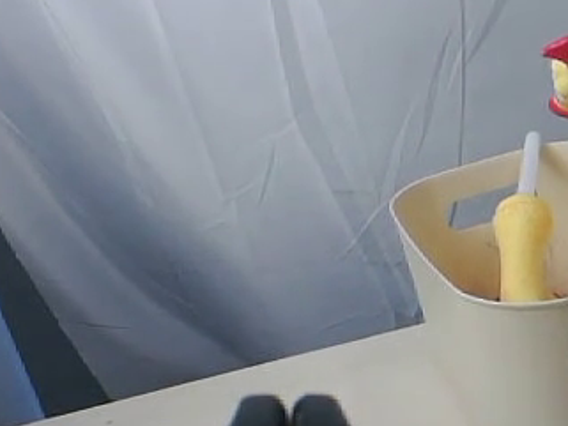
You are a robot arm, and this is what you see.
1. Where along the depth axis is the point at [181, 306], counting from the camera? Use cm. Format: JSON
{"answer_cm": 100.0}
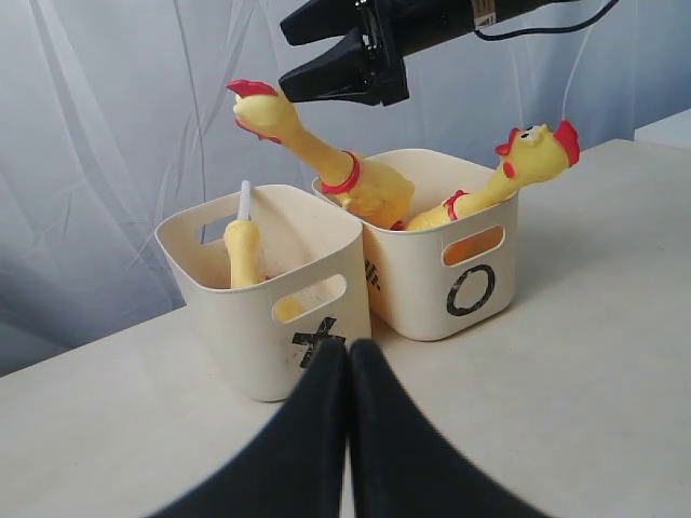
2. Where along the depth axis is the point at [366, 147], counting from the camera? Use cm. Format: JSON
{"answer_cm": 94.3}
